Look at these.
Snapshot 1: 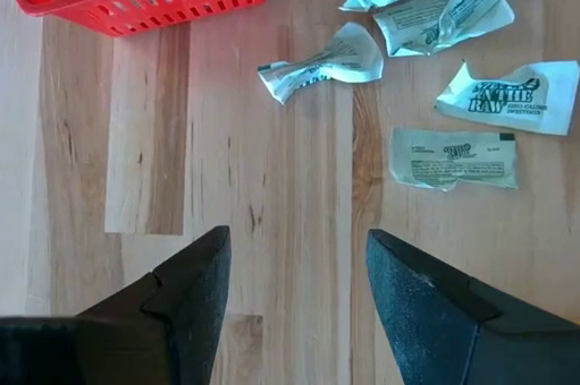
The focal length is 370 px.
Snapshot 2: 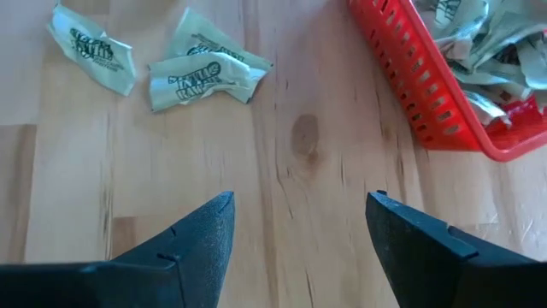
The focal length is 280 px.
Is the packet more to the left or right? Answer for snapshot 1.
right
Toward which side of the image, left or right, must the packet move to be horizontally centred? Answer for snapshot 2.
right
